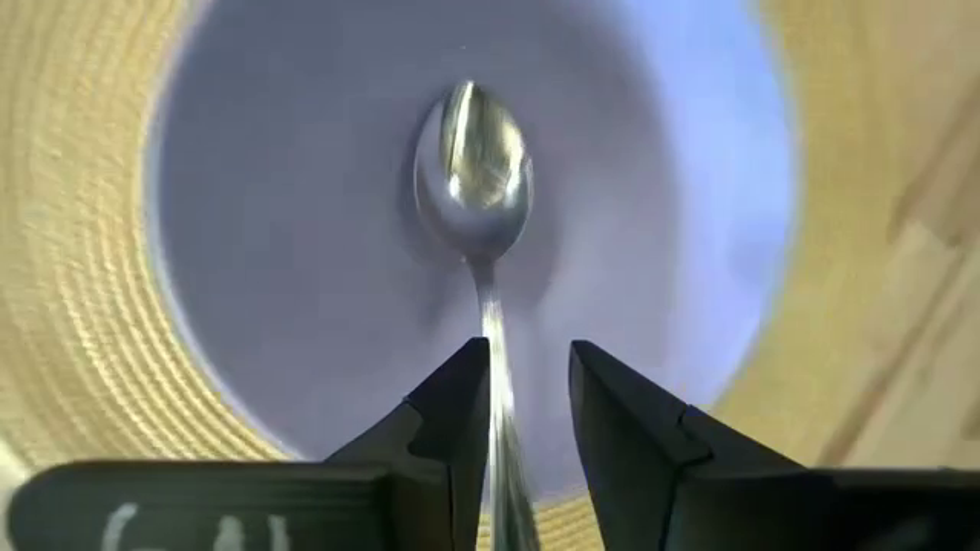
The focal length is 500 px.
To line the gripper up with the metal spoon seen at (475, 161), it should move 0.7 in left and 1.3 in up.
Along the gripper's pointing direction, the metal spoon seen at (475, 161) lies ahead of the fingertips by 3.5 in.
